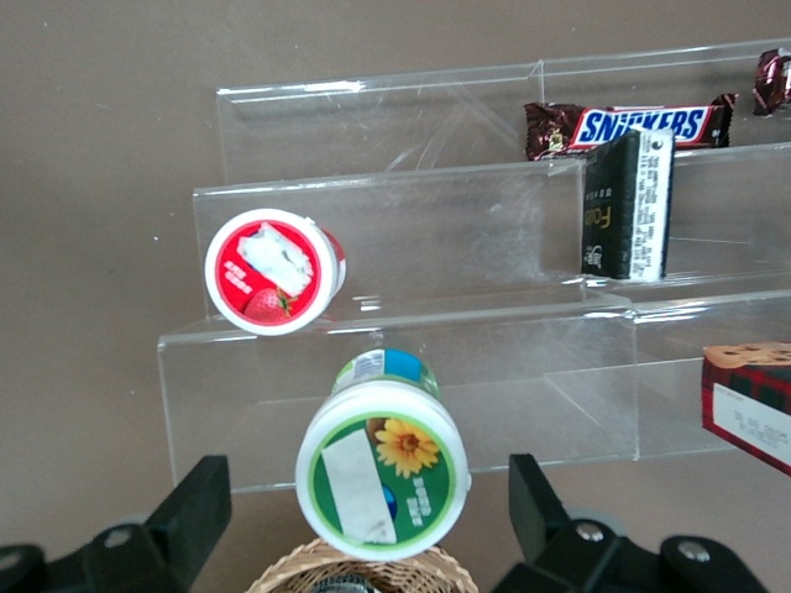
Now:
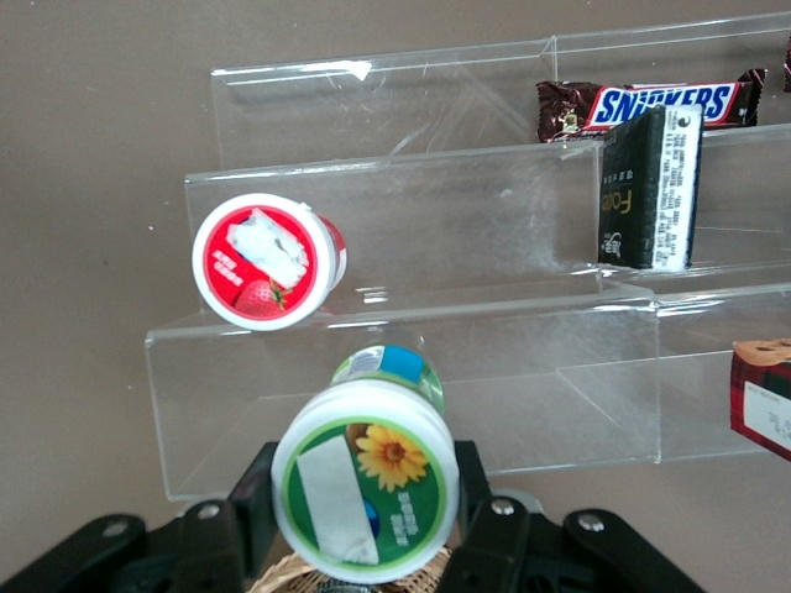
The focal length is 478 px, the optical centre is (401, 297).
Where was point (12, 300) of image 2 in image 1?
[20, 308]
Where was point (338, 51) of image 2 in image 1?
[337, 72]
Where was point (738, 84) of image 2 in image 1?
[711, 108]
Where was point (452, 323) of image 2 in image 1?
[445, 329]
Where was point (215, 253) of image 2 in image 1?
[226, 264]
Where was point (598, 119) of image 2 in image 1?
[582, 138]
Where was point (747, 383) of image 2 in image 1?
[715, 385]
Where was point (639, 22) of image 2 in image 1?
[620, 48]
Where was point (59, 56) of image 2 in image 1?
[71, 74]
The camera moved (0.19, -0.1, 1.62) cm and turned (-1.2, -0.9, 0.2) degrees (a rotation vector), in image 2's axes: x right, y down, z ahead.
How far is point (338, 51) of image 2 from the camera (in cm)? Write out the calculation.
Match in image 1: (337, 72)
Lens distortion: small
With the camera's turn undone = (337, 72) rotated by (1.2, 0.9, -0.2) degrees = (343, 60)
Parallax in y = 60 - 51 = 9 px, too small to triangulate
Depth by eye ≈ 34.2 cm
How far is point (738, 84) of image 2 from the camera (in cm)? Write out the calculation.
Match in image 1: (711, 108)
Lens distortion: small
With the camera's turn undone = (711, 108) rotated by (1.2, 0.9, -0.2) degrees = (724, 93)
Parallax in x = 724 - 738 = -14 px
Pixels from centre = 724 - 401 = 323 px
Depth = (focal length · move right - pixels from centre · move ahead) / parallax = (478 · 0.19 - 323 · 1.62) / (-14) = (90.82 - 523.26) / (-14) = -432.44 / (-14) = 30.9 cm
